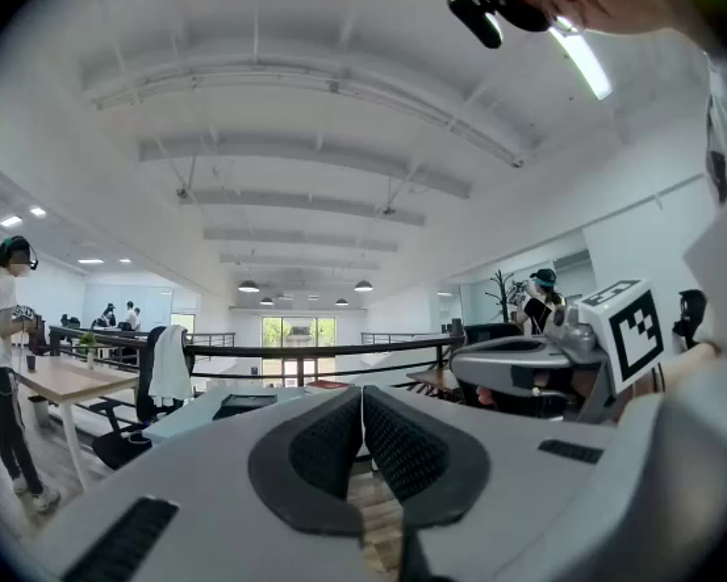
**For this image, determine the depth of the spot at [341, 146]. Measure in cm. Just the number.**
263.7

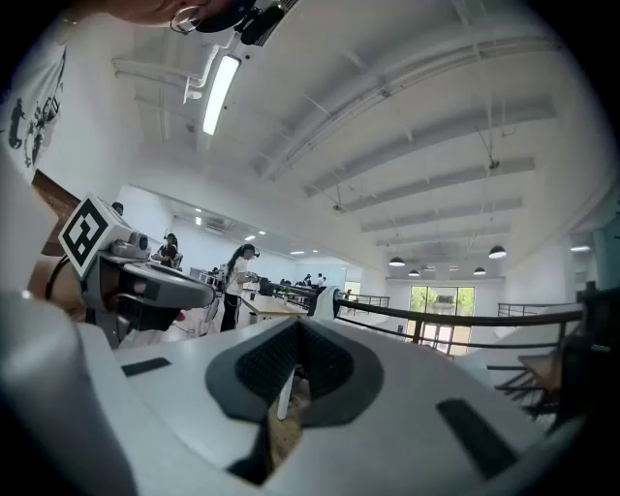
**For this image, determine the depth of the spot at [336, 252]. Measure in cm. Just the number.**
493.4

